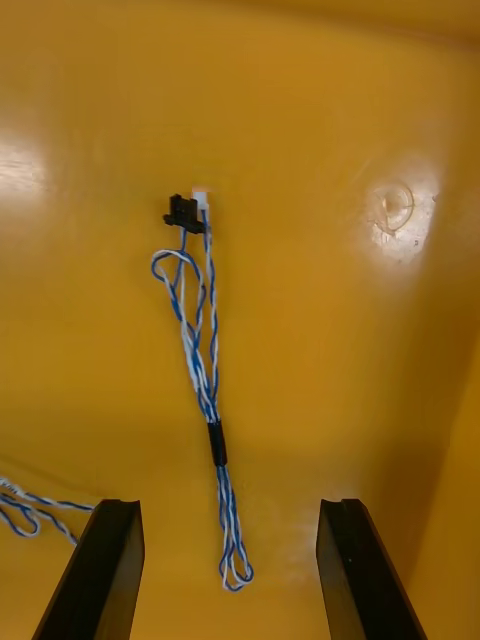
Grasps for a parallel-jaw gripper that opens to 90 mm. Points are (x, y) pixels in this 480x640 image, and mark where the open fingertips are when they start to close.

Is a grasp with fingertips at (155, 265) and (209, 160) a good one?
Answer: Yes

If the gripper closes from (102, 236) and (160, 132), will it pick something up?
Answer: No

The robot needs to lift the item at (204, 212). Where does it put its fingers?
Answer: [[156, 269], [217, 160]]

